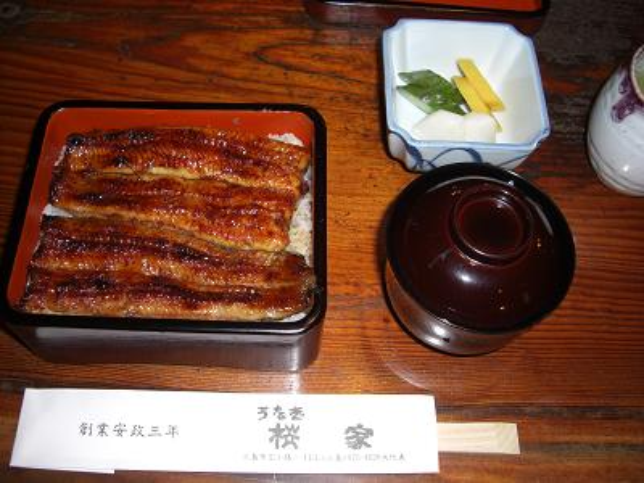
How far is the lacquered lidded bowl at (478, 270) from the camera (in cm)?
35.8
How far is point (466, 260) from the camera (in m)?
0.32
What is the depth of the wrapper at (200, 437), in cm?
35.1
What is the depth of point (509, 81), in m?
0.41
